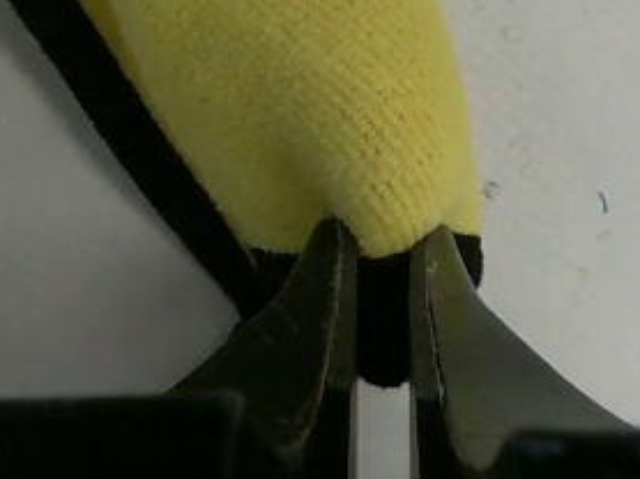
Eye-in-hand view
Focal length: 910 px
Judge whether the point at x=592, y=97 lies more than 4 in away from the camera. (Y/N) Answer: Y
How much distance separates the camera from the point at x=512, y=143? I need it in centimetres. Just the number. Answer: 20.3
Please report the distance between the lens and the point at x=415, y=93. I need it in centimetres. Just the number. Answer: 13.4
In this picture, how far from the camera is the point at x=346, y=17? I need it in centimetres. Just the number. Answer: 13.2
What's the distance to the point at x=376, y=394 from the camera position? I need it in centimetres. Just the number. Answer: 19.9
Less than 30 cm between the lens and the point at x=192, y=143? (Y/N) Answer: Y
